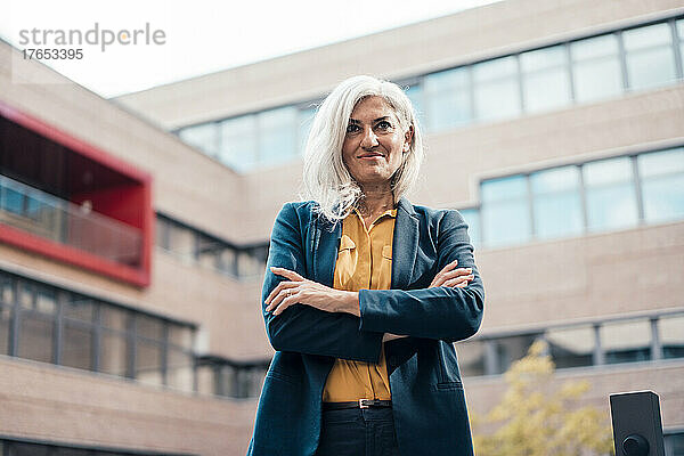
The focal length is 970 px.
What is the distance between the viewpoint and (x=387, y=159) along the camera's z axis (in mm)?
1417

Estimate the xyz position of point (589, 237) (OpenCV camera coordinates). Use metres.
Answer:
(2.48, 0.10, 9.65)

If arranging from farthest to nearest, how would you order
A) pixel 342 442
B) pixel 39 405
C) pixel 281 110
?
pixel 281 110
pixel 39 405
pixel 342 442

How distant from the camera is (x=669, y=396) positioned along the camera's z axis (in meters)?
8.67

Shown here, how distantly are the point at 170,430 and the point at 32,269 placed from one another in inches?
92.9

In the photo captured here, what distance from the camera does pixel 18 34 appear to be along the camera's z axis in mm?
6273

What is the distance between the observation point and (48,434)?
27.4 ft

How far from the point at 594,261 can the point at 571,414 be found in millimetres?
1629

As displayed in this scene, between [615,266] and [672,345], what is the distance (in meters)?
0.96

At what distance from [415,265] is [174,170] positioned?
980 cm

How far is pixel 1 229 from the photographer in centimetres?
819

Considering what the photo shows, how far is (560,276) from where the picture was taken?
9.71 metres

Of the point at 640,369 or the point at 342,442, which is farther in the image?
the point at 640,369

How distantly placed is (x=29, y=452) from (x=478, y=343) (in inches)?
177

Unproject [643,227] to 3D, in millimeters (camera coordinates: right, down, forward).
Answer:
(2907, -5, 9305)

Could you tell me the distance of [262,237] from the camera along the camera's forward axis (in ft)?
38.3

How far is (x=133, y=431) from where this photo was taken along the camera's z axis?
9.34m

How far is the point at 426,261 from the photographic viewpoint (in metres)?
1.39

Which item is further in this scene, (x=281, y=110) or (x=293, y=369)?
(x=281, y=110)

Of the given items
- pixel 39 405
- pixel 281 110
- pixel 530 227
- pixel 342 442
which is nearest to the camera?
pixel 342 442

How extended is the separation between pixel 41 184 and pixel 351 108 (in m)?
8.87

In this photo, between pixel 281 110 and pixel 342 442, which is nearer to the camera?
pixel 342 442

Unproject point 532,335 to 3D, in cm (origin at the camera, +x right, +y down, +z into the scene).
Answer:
(194, 110, 982)
